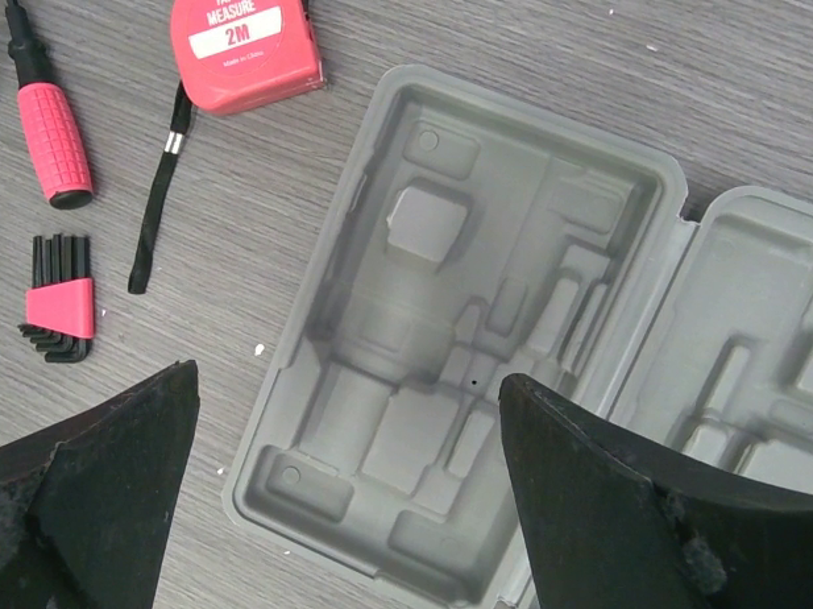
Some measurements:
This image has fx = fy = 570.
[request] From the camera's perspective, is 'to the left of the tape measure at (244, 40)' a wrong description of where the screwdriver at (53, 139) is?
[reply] No
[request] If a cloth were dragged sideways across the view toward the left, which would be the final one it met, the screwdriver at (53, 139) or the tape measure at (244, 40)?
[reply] The screwdriver
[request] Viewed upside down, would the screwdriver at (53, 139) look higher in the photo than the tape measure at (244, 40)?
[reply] Yes
